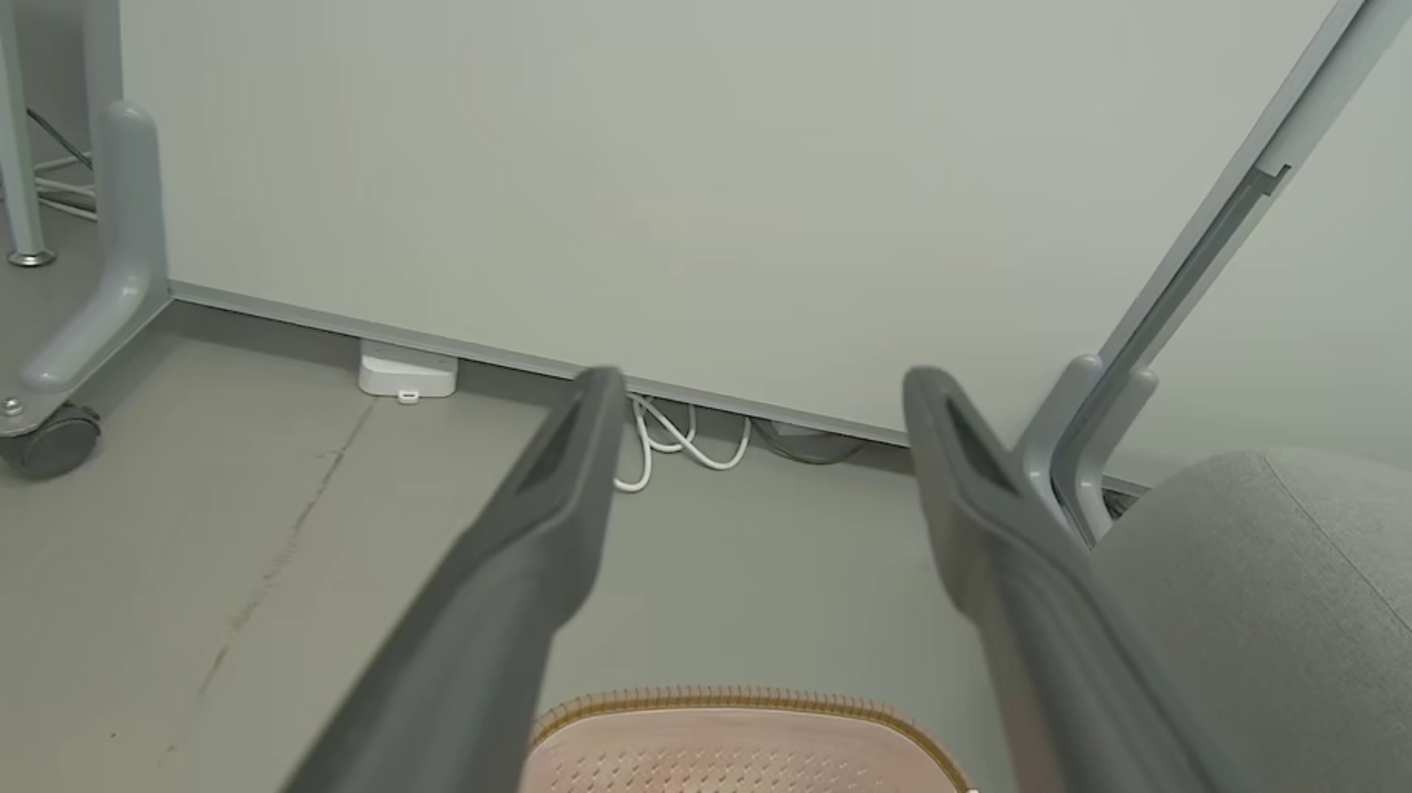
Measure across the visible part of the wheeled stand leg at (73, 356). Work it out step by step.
True span ~ 27.9 cm
Edge pixels: (25, 476), (158, 150)
Span in pixels = sqrt((158 - 25)**2 + (476 - 150)**2) = 352 px
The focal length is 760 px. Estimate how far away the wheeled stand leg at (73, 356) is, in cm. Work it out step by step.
Distance = focal length * true span / span in pixels = 760 * 27.9 / 352 = 60.2 cm
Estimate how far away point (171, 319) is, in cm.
74.4
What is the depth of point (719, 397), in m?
0.83
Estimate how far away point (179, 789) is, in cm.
44.3
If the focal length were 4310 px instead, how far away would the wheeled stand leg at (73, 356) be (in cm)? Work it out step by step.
Distance = focal length * true span / span in pixels = 4310 * 27.9 / 352 = 341.6 cm
